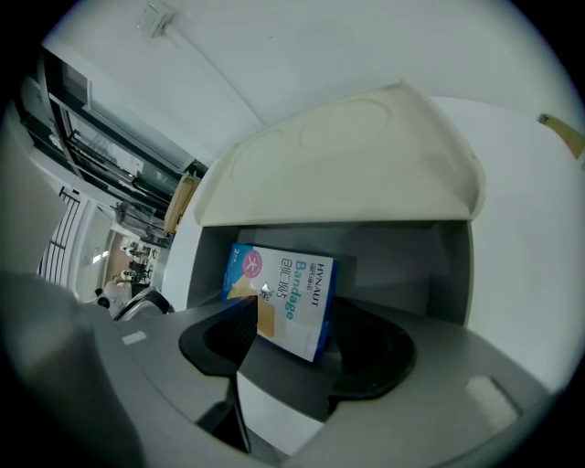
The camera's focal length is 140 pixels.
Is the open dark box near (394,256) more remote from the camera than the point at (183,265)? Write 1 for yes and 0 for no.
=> 0
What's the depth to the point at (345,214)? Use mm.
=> Roughly 65 millimetres from the viewpoint.
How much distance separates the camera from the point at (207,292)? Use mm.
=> It's about 155 millimetres away.
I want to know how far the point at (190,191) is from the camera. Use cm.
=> Approximately 52.0 centimetres.
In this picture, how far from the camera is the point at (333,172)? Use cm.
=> 7.7 centimetres or so.
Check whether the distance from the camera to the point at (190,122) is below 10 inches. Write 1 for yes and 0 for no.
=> 0
